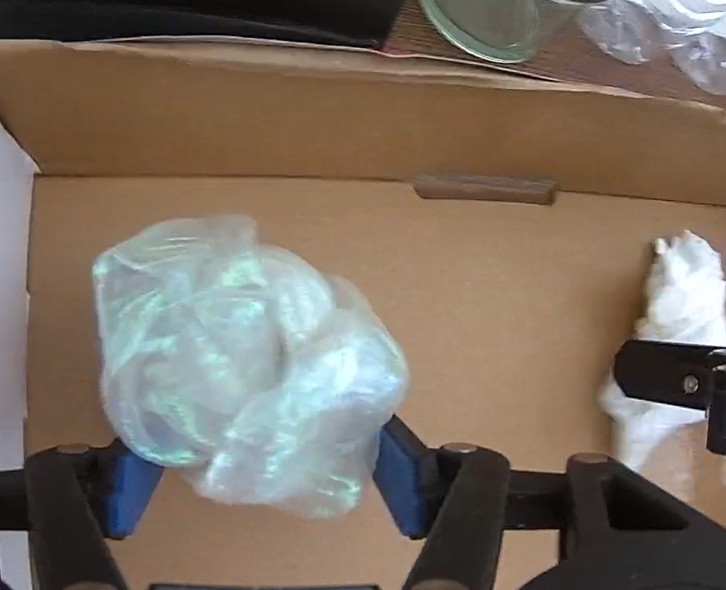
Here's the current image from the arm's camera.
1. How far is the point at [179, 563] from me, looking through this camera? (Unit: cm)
Somewhere near 15.4 centimeters.
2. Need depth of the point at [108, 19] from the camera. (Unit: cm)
Looks like 12.4 centimeters.
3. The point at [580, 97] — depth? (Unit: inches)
The camera is 5.9 inches from the point at [580, 97].
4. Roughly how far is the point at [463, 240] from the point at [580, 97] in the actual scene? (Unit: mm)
That's roughly 66 millimeters.
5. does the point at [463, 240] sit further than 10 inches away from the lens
no
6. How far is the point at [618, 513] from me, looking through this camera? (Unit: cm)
That's 8.9 centimeters.
